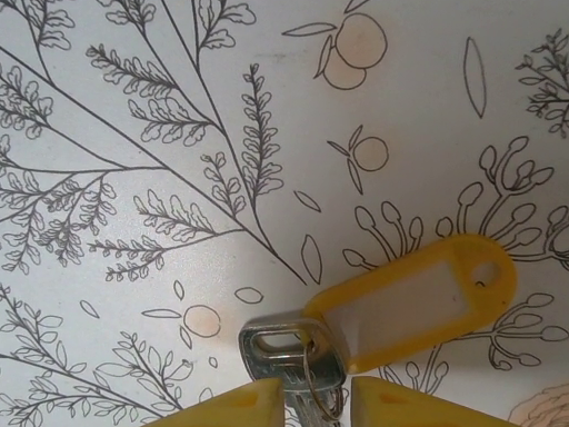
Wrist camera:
The yellow plastic tag @ column 415, row 303 has a depth from the camera of four inches.
Seen from the camera, the silver key @ column 290, row 351 lies at a depth of four inches.
The camera is separated from point column 137, row 389 by four inches.
The estimated depth of point column 126, row 299 from the camera is four inches.
